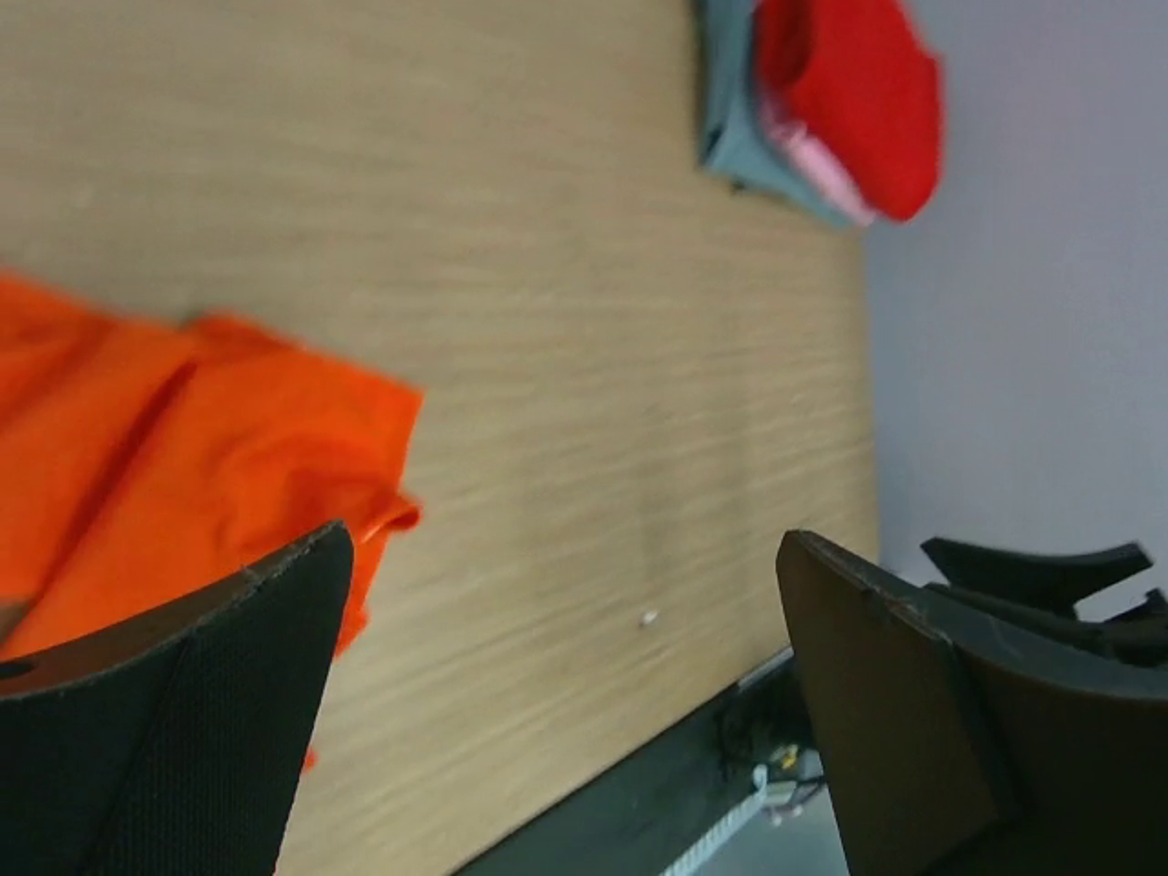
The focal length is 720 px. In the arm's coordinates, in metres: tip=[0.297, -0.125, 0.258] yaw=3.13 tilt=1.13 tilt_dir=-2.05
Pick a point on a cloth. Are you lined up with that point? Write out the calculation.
Cloth: at (168, 451)
Spot straight below the gripper: (238, 508)
Error right in the picture ≈ -0.025 m
Error up in the picture ≈ 0.022 m
Picture right, in the arm's axes = (cos(yaw), sin(yaw)) = (cos(3.13), sin(3.13)) = (-1.000, 0.012)
Picture up, in the arm's axes = (-sin(yaw), cos(yaw)) = (-0.012, -1.000)
Move = error right × picture right + error up × picture up = -0.025 × (-1.000, 0.012) + 0.022 × (-0.012, -1.000) = (0.025, -0.022) m
Target = tip + move = (0.297, -0.125) + (0.025, -0.022) = (0.322, -0.147) m
Distance to move = √(0.025² + (-0.022)²) = 0.033 m
Lined up (within 0.02 m)? 0.033 ≥ 0.02, so no
